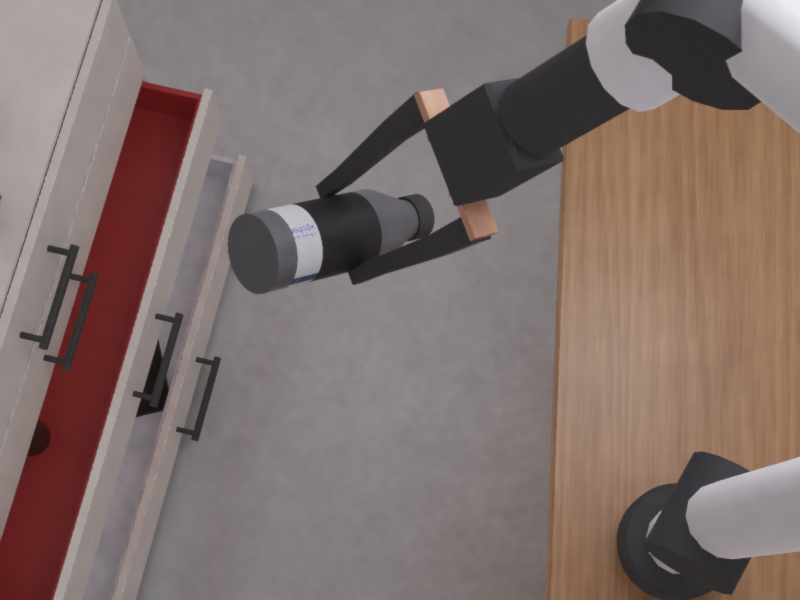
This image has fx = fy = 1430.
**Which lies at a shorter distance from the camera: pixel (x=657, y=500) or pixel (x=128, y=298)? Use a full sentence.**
In this photo, of pixel (x=657, y=500) and pixel (x=128, y=298), the one closer to the camera is pixel (x=657, y=500).

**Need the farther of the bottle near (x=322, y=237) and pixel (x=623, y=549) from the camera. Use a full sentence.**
Between the bottle near (x=322, y=237) and pixel (x=623, y=549), the one lying at greater depth is pixel (x=623, y=549).

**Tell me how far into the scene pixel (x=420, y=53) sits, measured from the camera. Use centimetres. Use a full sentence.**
The camera is separated from pixel (x=420, y=53) by 232.0 centimetres.

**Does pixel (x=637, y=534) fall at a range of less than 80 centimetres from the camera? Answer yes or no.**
No.

